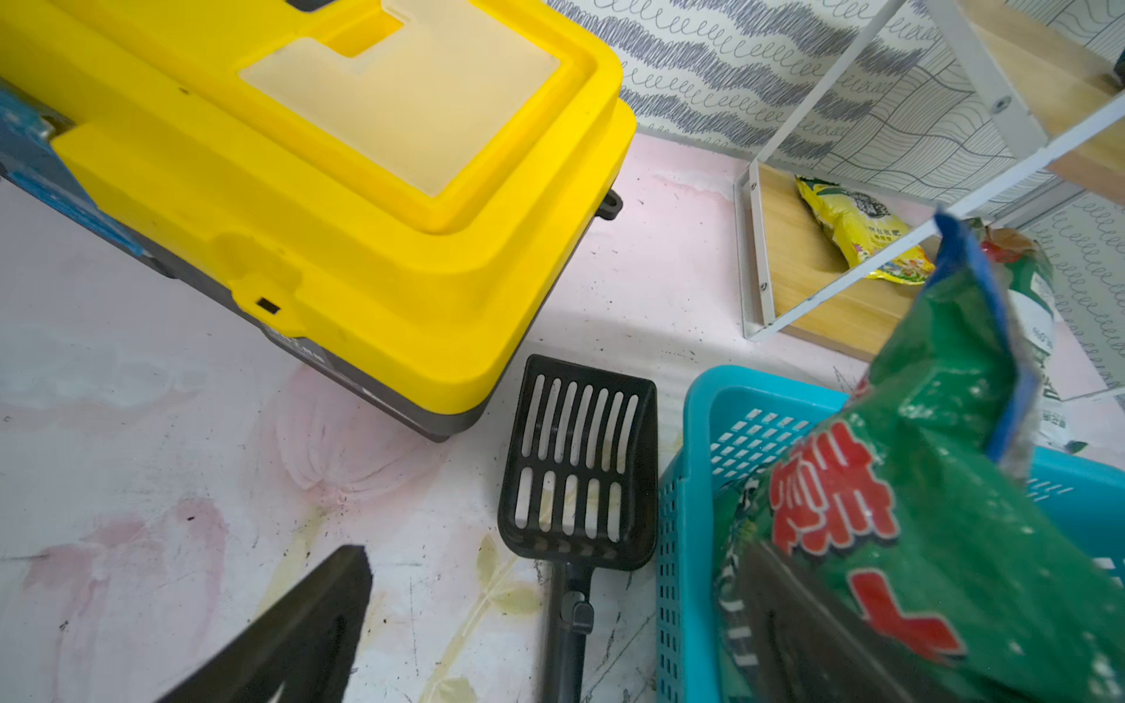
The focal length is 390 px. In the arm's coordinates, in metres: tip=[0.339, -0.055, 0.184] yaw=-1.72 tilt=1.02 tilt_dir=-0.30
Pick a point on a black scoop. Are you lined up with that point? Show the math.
Black scoop: pixel (578, 463)
Spot straight below the gripper: (489, 581)
Gap right in the image ≈ 0.054 m
Gap up in the image ≈ 0.067 m
Image right, in the arm's axes = (cos(yaw), sin(yaw)) = (cos(-1.72), sin(-1.72)) = (-0.149, -0.989)
Image up, in the arm's axes = (-sin(yaw), cos(yaw)) = (0.989, -0.149)
Move = gap right × image right + gap up × image up = 0.054 × (-0.149, -0.989) + 0.067 × (0.989, -0.149) = (0.058, -0.063) m
Goal = tip + move = (0.339, -0.055) + (0.058, -0.063) = (0.397, -0.118) m
Distance to move = √(0.058² + (-0.063)²) = 0.086 m
Lined up (within 0.02 m)? 0.086 ≥ 0.02, so no
